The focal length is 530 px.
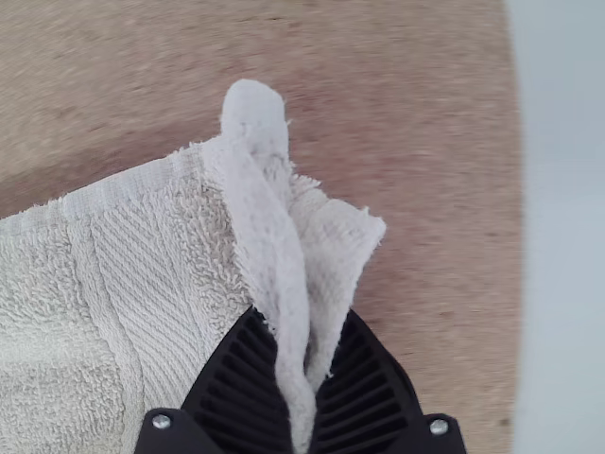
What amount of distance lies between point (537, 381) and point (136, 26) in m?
0.155

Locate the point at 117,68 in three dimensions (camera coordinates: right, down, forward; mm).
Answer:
(-55, -49, 134)

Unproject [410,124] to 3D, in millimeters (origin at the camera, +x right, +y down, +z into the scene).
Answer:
(26, -30, 131)

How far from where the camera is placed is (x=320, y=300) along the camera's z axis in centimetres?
12.6

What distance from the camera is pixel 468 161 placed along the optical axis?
130 mm

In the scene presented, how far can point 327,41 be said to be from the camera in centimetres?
13.2

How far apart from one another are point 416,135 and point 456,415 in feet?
0.249

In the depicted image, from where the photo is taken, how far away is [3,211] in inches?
5.30

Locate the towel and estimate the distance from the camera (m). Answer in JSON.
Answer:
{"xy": [143, 256], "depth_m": 0.128}

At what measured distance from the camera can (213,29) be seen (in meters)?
0.133

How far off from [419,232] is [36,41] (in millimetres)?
133

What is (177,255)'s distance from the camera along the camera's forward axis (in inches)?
5.04

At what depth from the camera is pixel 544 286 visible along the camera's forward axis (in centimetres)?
12.9

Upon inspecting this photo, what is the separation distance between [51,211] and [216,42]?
66 millimetres

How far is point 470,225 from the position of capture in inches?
5.13
